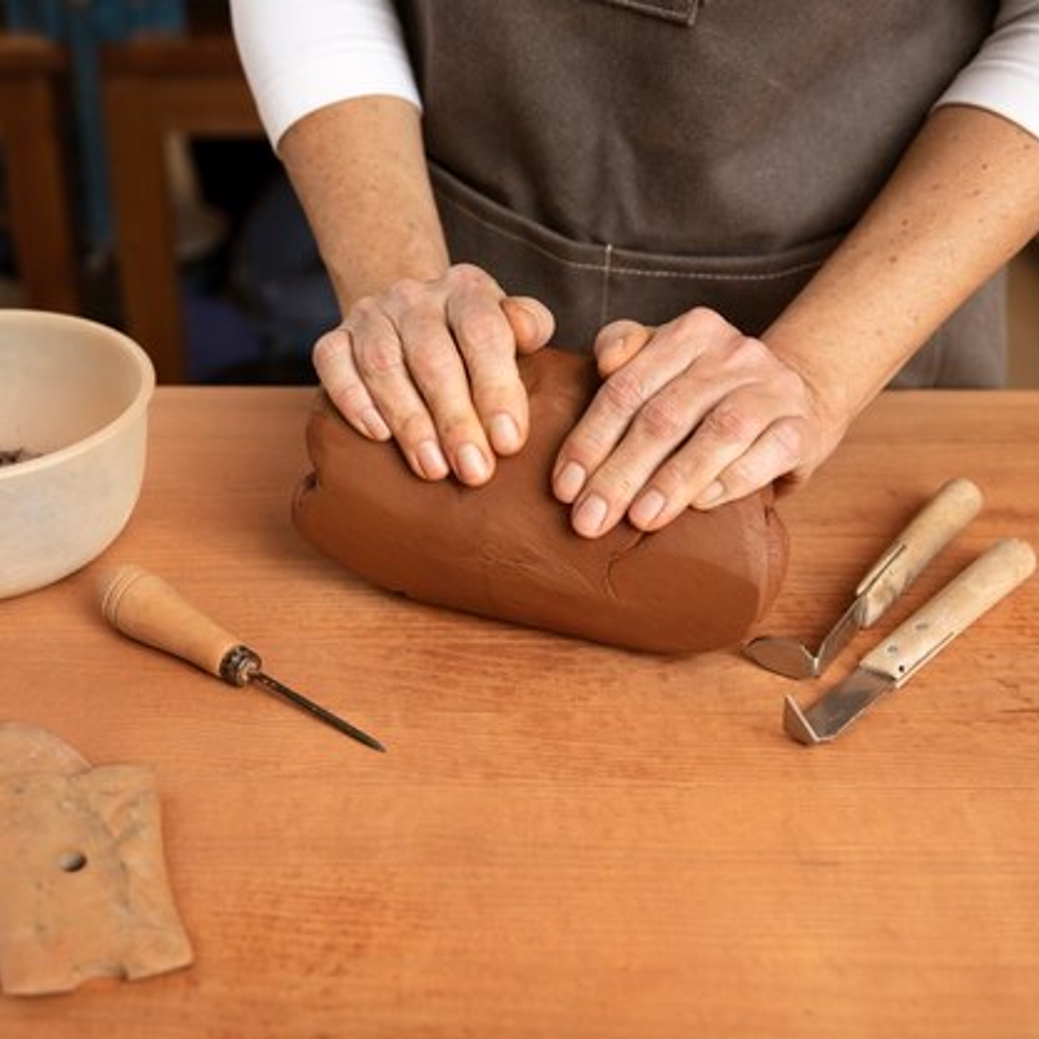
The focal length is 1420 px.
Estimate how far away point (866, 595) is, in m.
0.933
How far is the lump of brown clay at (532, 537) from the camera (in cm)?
88.6
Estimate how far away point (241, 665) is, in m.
0.878
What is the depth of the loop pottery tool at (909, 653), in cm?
88.1
